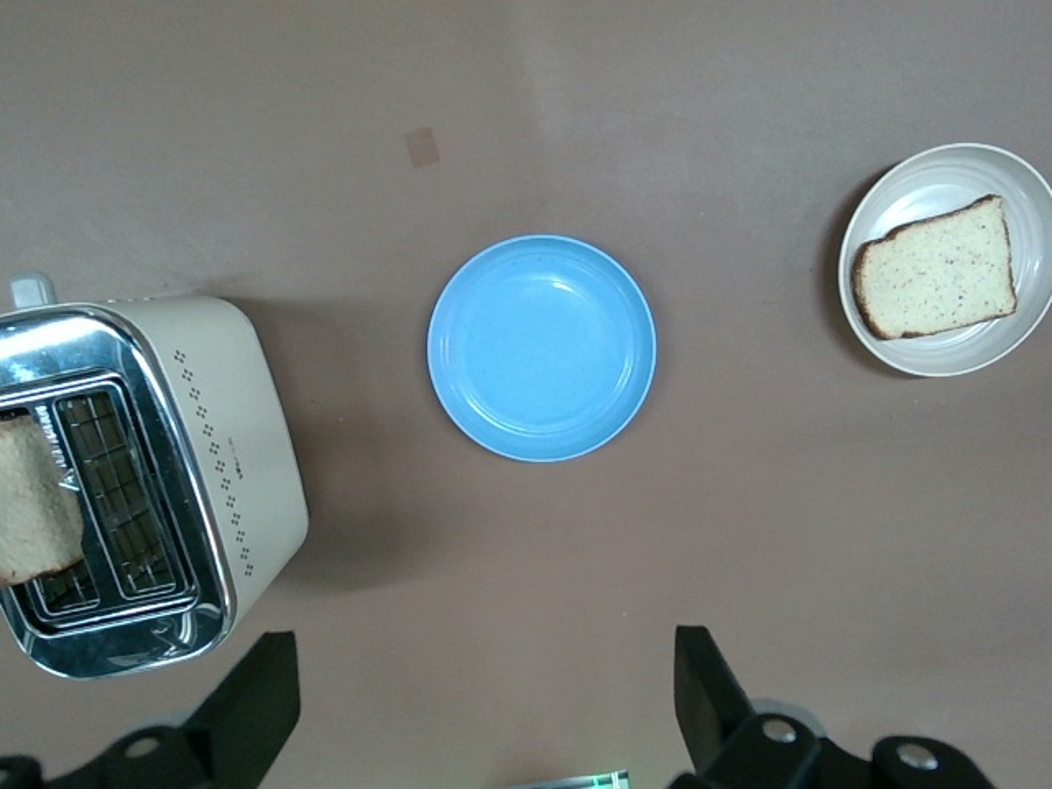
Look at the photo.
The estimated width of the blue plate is 0.20 m.
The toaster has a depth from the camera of 0.43 m.
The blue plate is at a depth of 0.57 m.
